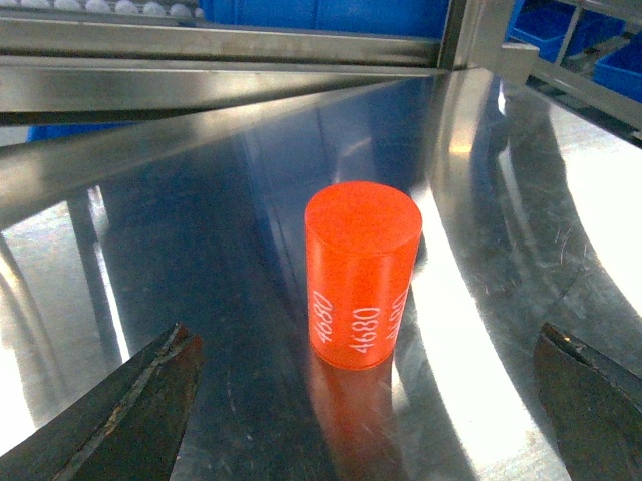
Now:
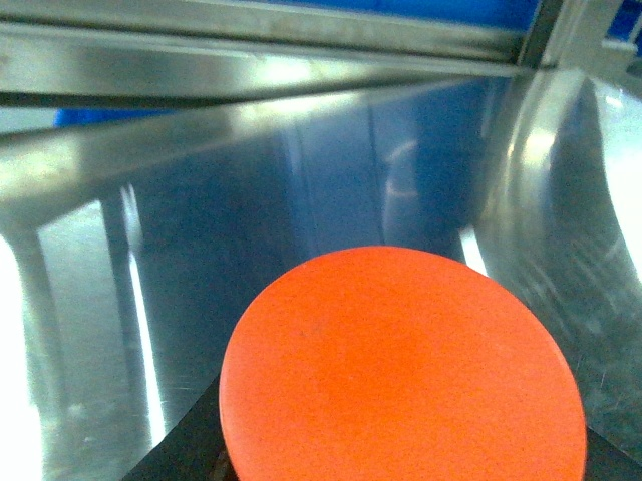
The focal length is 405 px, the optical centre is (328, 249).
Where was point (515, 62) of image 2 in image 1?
[434, 65]
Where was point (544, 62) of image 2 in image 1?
[456, 63]
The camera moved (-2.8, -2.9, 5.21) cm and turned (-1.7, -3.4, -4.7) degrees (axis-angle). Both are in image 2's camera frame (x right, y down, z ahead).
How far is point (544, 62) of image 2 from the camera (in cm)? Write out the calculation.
Same point in image 1: (456, 63)
Lens distortion: small
Corrected for the turn = (456, 63) rotated by (1.7, 3.4, 4.7) degrees = (501, 57)
Shift in x = 501 − 544 = -43 px
Pixels from centre = 501 − 328 = 173 px
Depth = (focal length × move right − pixels from centre × move ahead) ÷ shift = (405 × (-2.8) − 173 × 5.21) ÷ (-43) = (-1134 − 901.33) ÷ (-43) = -2035.33 ÷ (-43) = 47.3 cm
